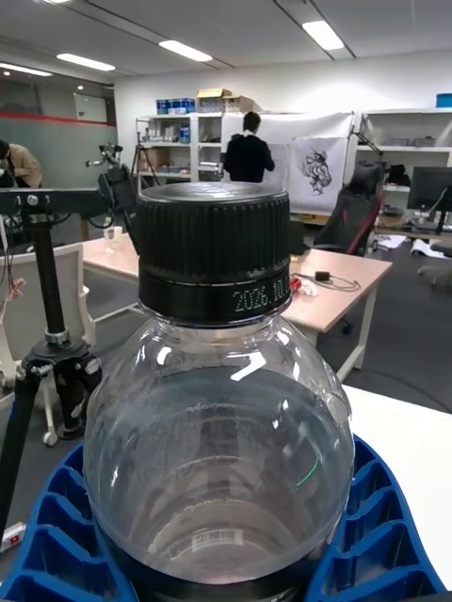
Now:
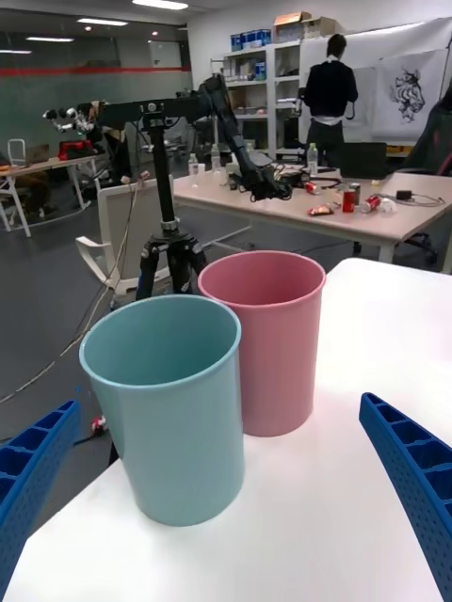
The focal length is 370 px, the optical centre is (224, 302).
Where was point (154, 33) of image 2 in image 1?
[80, 87]
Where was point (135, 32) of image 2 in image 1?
[58, 84]
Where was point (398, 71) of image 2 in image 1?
[308, 151]
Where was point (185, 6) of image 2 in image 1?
[113, 68]
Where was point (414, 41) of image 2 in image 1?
[321, 128]
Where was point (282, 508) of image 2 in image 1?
out of view
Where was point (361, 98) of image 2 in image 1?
[277, 169]
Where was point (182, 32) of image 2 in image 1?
[108, 90]
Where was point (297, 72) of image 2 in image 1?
[219, 140]
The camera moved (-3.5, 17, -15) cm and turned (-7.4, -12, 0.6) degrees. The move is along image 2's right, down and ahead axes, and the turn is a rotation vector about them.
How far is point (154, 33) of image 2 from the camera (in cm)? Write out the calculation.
Match in image 1: (80, 87)
Lens distortion: small
With the camera's turn undone = (80, 87) rotated by (7.4, 12, -0.6) degrees = (153, 35)
Disparity in y = 35 - 33 = 2 px, too small to triangulate
Depth by eye ~ 693.7 cm
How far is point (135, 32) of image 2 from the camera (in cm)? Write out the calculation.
Match in image 1: (58, 84)
Lens distortion: small
With the camera's turn undone = (58, 84) rotated by (7.4, 12, -0.6) degrees = (132, 35)
Disparity in x = 132 - 135 = -3 px, too small to triangulate
Depth by eye ~ 674.4 cm
